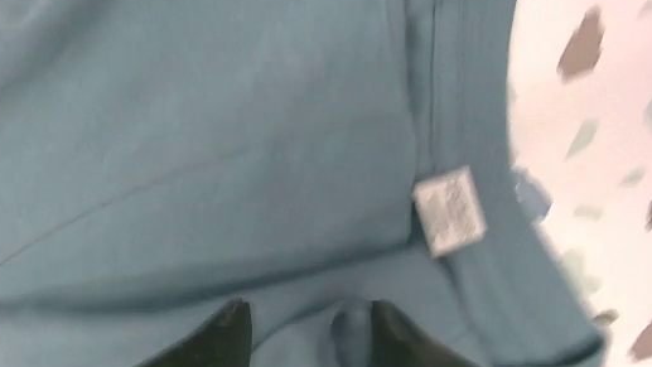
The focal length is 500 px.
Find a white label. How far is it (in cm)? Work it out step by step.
Position in the image: (448, 206)
Edges: (439, 177), (461, 246)
Size in pixels = √((461 − 439)² + (246 − 177)²) = 72 px
Physical size ≈ 2.8 cm
Depth = focal length × physical size / size in pixels = 500 × 2.8 / 72 = 19.4 cm
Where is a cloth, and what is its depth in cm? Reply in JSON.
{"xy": [157, 130], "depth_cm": 18.0}
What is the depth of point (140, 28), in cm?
17.0
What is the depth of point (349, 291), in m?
0.197
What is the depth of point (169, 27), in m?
0.169
